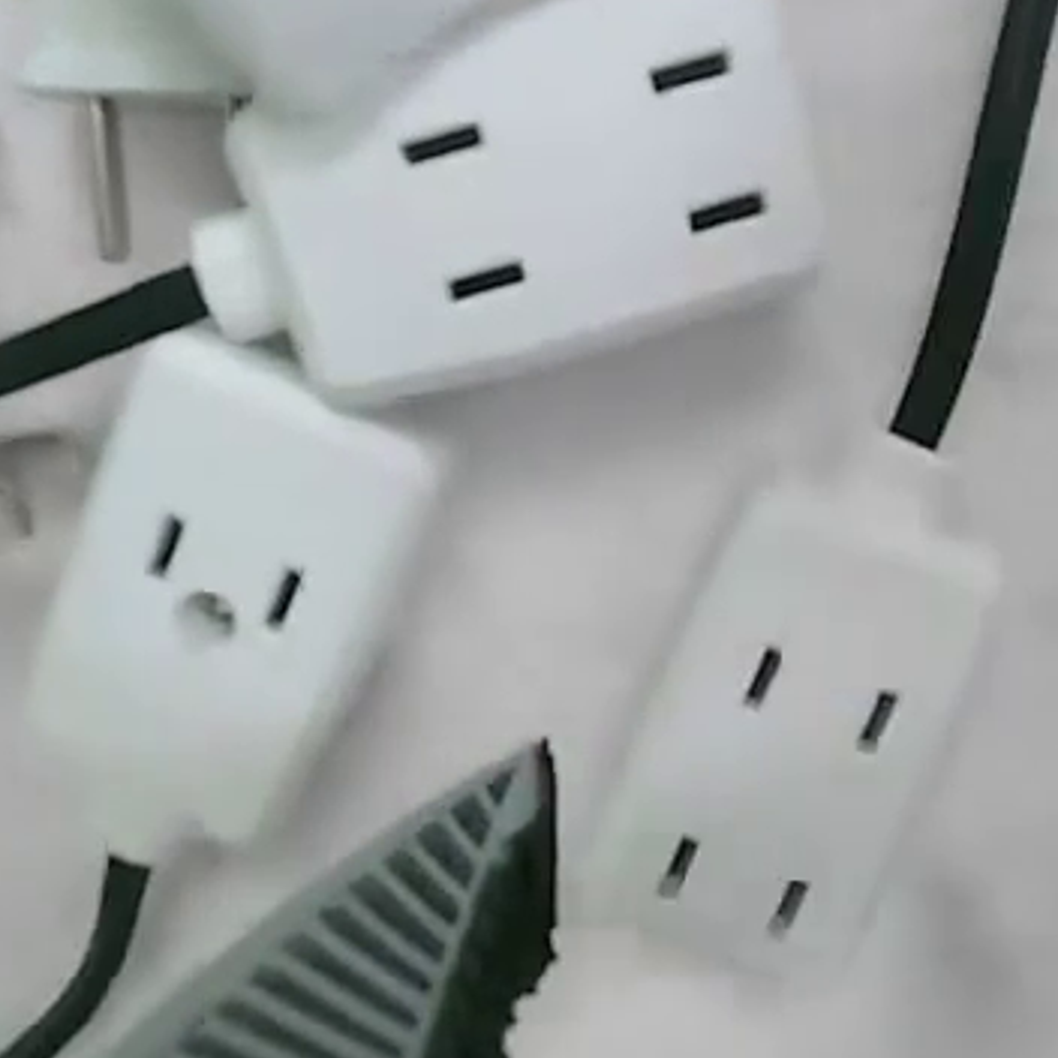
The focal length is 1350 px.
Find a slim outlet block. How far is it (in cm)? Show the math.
Position in the image: (785, 764)
Opposite edges: (697, 955), (918, 452)
Size in the image = sqrt((918 - 697)^2 + (955 - 452)^2) = 549 px
True size: about 6.5 cm
Distance = focal length * true size / size in the image = 1350 * 6.5 / 549 = 16.0 cm
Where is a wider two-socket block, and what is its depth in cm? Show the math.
Position in the image: (521, 166)
Opposite edges: (279, 274), (798, 101)
Size in the image = sqrt((798 - 279)^2 + (274 - 101)^2) = 547 px
True size: about 5.2 cm
Distance = focal length * true size / size in the image = 1350 * 5.2 / 547 = 12.8 cm
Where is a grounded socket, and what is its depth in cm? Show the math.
Position in the image: (220, 578)
Opposite edges: (71, 559), (368, 674)
Size in the image = sqrt((368 - 71)^2 + (674 - 559)^2) = 318 px
True size: about 3.3 cm
Distance = focal length * true size / size in the image = 1350 * 3.3 / 318 = 14.0 cm
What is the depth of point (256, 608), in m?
0.14
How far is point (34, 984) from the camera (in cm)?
17.6
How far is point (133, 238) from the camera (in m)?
0.15
